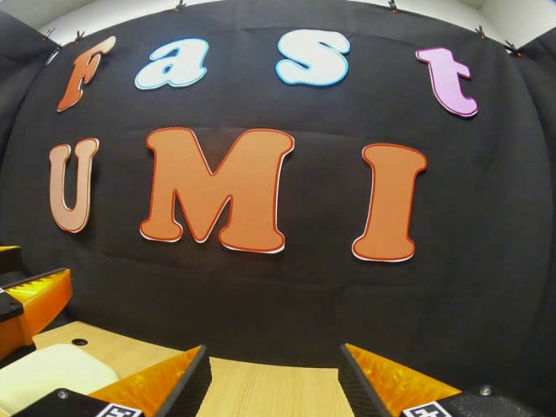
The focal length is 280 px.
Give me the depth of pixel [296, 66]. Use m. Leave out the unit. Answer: 0.594
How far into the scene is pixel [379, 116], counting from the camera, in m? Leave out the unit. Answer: 0.579
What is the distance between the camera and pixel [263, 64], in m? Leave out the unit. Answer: 0.600
